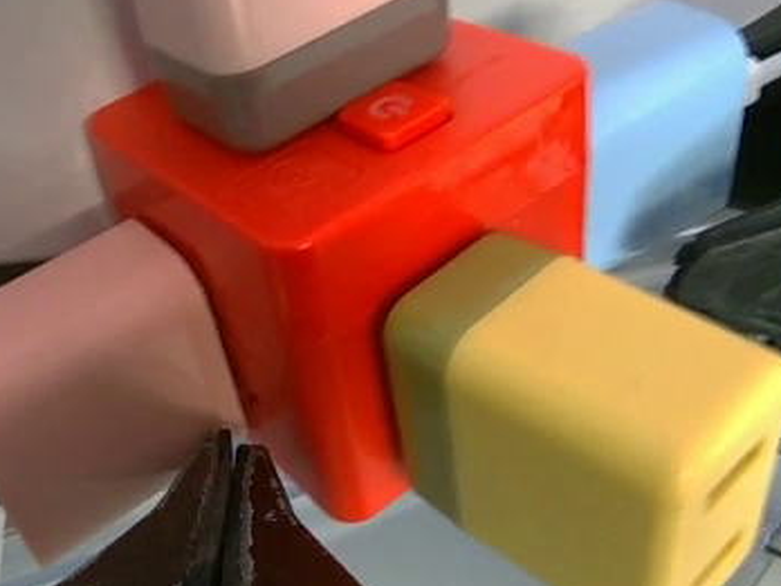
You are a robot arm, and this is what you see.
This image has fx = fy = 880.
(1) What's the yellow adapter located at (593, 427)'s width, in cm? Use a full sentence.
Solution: Edge to edge, the yellow adapter located at (593, 427) spans 5.5 centimetres.
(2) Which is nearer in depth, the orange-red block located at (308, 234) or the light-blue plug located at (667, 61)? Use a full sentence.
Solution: Comparing the orange-red block located at (308, 234) and the light-blue plug located at (667, 61), the smaller distance from the camera belongs to the orange-red block.
